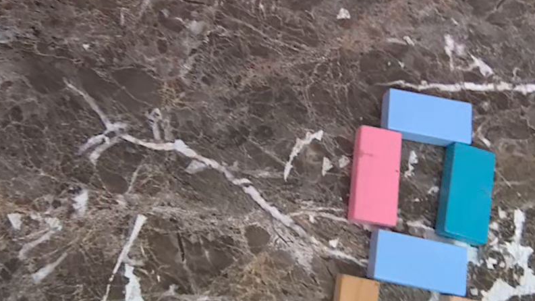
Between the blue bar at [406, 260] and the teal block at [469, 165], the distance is 7.8 cm.
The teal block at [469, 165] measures 3.5 cm across.
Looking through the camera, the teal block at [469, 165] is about 30.9 cm away.
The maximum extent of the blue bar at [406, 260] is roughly 6.4 cm.
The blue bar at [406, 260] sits 28.6 cm from the camera.
